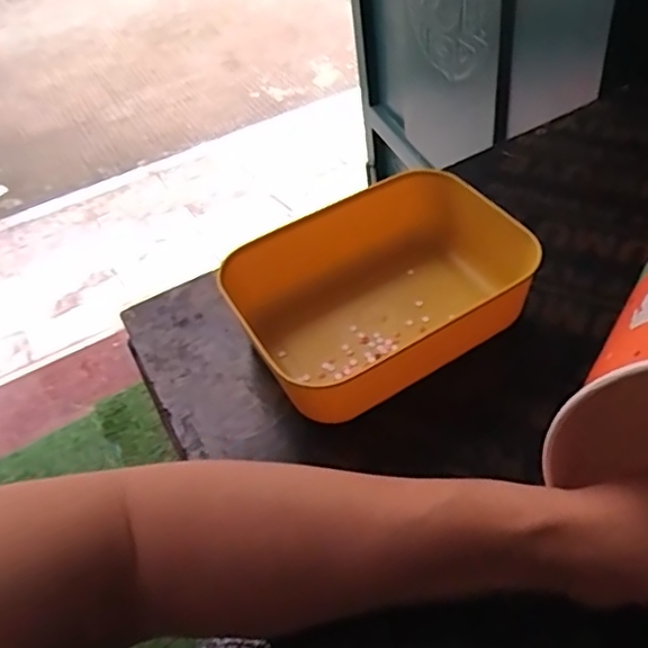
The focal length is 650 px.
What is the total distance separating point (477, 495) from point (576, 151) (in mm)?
399

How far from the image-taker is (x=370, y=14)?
47.66 inches

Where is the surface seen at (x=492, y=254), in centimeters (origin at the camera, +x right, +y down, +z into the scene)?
(11.6, -4.8, 43.3)

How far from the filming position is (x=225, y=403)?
430 millimetres

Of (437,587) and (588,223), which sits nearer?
(437,587)

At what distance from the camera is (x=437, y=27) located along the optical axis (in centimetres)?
99.0

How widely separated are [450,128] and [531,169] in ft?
2.570

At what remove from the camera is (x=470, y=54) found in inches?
35.21

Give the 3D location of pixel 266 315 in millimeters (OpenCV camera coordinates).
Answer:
(-40, -7, 461)

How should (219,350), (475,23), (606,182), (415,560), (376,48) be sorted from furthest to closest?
(376,48) → (475,23) → (606,182) → (219,350) → (415,560)

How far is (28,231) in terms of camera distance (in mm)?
2676

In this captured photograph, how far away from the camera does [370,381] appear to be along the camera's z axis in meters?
0.375

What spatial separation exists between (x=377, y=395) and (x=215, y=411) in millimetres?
107

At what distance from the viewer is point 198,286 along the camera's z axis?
1.651ft

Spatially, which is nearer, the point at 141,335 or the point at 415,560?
the point at 415,560

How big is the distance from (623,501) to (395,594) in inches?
4.37

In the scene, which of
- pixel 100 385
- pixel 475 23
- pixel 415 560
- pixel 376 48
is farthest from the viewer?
pixel 100 385

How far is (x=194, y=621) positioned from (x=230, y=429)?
0.425 feet

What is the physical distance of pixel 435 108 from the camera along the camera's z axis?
1.275 m

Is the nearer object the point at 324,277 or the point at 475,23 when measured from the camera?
the point at 324,277

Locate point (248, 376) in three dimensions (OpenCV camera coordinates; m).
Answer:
(-0.050, 0.034, 0.439)

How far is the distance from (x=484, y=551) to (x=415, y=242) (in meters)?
0.257

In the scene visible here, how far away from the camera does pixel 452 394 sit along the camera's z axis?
0.405m
